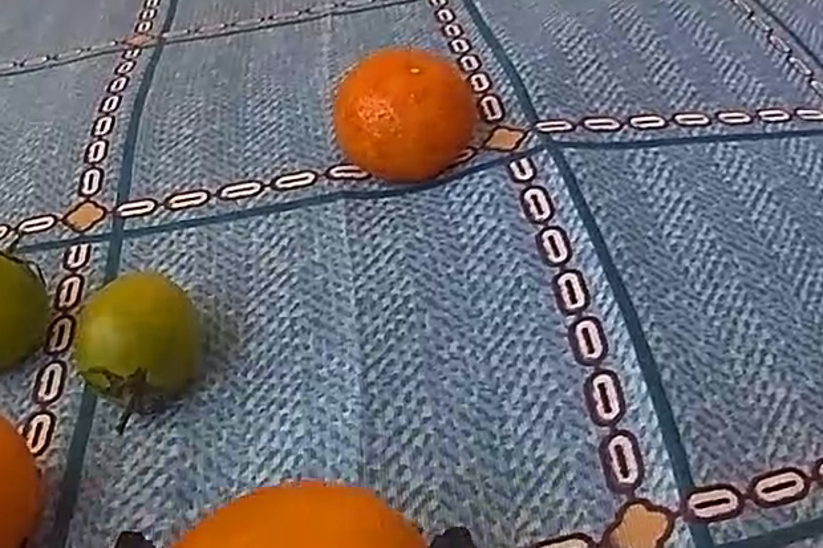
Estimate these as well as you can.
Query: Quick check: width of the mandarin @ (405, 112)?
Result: 4.0 centimeters, roughly.
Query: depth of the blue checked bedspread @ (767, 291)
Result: I'd estimate 17.3 centimeters.
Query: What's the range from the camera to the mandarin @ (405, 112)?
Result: Close to 20.7 centimeters.
